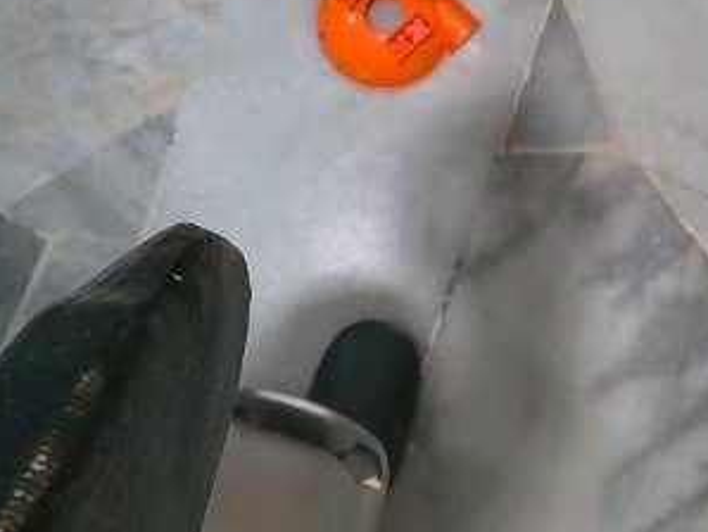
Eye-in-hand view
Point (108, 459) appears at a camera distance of 6.9 centimetres.
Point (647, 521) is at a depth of 64.1 centimetres.
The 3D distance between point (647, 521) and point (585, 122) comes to 27.2 centimetres.
